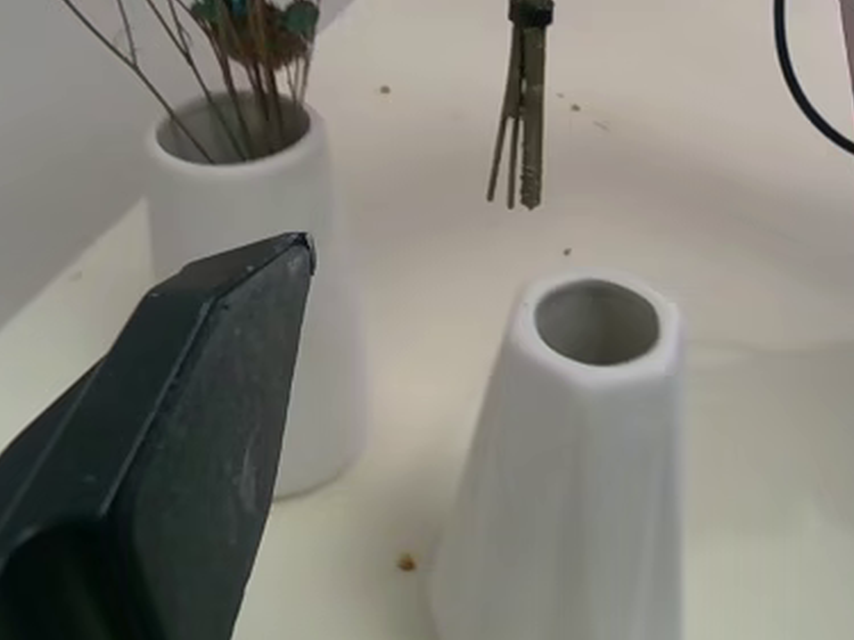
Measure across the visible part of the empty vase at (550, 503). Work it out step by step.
Real size ≈ 5.8 cm
Endpoints: (456, 503), (682, 503)
Size in pixels = 682 - 456 = 226 px
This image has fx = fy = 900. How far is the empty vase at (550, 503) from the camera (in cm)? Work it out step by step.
Depth = focal length * real size / size in pixels = 900 * 5.8 / 226 = 23.1 cm
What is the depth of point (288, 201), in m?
0.28
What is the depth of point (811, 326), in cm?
41.4
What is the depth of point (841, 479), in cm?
34.8
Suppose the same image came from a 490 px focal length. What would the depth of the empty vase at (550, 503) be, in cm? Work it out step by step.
Depth = focal length * real size / size in pixels = 490 * 5.8 / 226 = 12.6 cm
